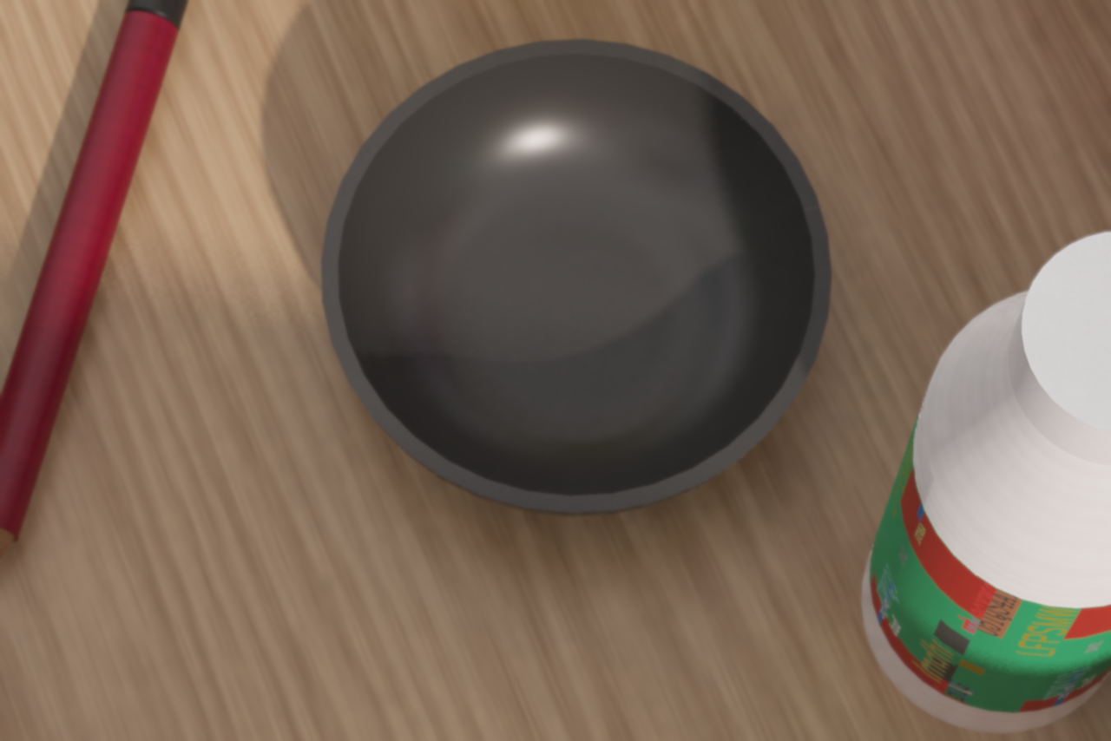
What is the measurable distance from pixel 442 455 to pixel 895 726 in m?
0.093

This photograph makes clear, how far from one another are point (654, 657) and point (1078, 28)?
14.9 cm

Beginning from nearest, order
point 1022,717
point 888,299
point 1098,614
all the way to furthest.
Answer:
point 1098,614, point 1022,717, point 888,299

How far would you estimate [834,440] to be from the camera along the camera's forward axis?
55.3 centimetres

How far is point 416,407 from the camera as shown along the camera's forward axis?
0.543m

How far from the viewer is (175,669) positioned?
0.537 m

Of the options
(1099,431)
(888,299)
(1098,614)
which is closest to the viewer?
(1099,431)

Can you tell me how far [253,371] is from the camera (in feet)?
1.827

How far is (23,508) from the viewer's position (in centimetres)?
54.0

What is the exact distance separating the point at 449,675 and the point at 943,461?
0.123m

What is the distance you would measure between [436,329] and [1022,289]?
0.109m

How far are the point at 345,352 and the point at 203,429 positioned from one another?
1.50 inches

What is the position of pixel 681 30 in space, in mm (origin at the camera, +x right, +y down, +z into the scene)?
(24, -65, 581)

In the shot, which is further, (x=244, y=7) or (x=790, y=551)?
(x=244, y=7)

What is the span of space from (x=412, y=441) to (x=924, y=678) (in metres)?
0.097

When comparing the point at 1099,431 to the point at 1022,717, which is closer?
the point at 1099,431

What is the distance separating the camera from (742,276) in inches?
21.88

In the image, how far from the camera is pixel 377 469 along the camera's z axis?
21.67 inches

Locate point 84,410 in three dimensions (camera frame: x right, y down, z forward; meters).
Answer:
(-0.086, 0.007, 0.554)

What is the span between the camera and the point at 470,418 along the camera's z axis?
548 mm

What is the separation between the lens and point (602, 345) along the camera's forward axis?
0.555 metres

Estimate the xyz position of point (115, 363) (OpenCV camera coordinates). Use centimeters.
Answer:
(-8.1, -0.1, 55.7)
